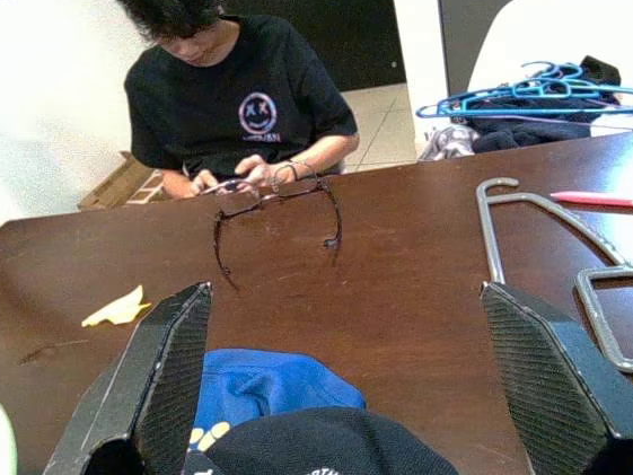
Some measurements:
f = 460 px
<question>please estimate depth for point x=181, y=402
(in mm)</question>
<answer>Roughly 84 mm.</answer>
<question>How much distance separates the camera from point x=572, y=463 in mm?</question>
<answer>Roughly 74 mm.</answer>
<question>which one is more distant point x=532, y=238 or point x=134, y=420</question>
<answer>Point x=532, y=238.</answer>
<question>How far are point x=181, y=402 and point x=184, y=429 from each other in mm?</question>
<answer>Roughly 5 mm.</answer>
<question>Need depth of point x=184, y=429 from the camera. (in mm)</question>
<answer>Roughly 84 mm.</answer>
